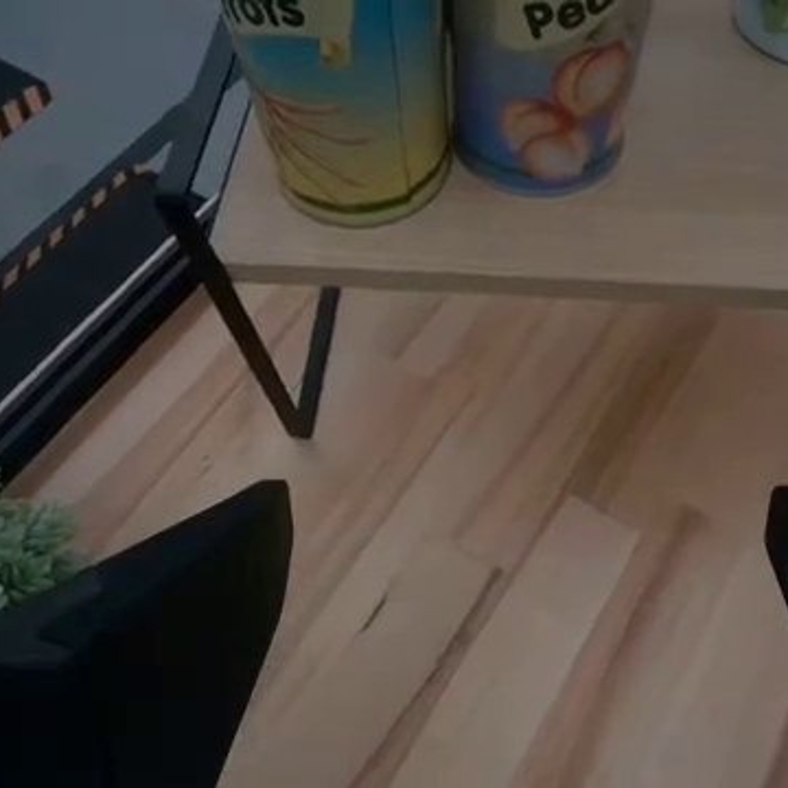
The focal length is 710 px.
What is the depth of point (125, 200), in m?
1.568
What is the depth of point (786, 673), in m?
0.323
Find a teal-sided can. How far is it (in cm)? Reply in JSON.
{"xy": [543, 51], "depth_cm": 21.0}
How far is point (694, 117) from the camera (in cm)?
28.1
